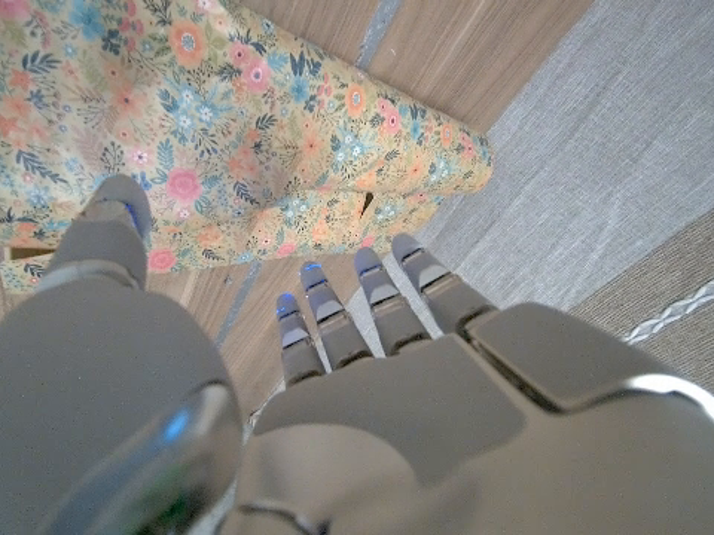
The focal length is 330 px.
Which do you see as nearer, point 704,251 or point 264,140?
point 264,140

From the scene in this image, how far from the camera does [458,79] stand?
379 millimetres

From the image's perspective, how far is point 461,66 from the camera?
36.7 cm

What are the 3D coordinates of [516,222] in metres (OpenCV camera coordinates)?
(0.201, -0.053, 0.457)

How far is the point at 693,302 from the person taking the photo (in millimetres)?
356

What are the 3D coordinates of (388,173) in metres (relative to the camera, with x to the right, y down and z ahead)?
(0.027, -0.080, 0.314)

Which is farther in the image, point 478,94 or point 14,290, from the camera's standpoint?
point 478,94

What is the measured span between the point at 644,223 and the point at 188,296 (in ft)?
1.624

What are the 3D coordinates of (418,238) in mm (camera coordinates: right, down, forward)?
(97, -43, 560)

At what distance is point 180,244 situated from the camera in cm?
25.8

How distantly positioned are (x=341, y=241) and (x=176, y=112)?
0.223m

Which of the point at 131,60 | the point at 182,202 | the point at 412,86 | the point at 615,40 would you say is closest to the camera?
the point at 131,60

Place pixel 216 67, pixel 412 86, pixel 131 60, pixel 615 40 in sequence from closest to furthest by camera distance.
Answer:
pixel 131 60 < pixel 216 67 < pixel 412 86 < pixel 615 40

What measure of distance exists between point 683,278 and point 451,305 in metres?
0.381

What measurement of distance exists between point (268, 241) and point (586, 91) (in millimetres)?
389

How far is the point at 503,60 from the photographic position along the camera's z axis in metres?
0.398

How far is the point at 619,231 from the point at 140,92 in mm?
454

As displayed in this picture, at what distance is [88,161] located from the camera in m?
0.176

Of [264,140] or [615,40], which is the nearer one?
[264,140]

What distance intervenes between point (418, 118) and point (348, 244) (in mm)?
148

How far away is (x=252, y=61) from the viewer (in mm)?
200

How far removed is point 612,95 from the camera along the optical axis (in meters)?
0.399

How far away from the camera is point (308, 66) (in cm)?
22.4
